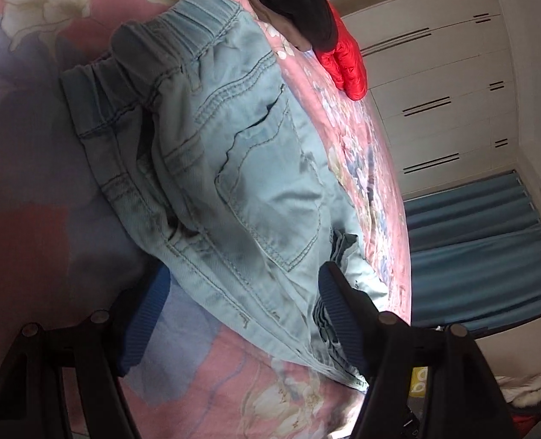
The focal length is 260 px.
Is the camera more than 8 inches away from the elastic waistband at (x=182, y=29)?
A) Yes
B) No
B
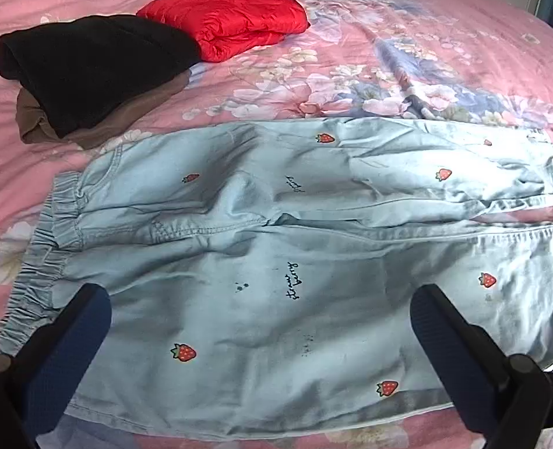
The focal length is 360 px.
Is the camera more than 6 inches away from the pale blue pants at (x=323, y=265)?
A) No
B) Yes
B
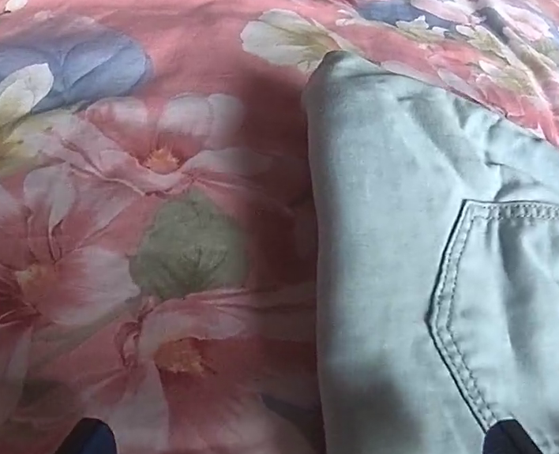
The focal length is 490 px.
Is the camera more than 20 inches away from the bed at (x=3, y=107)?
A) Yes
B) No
B
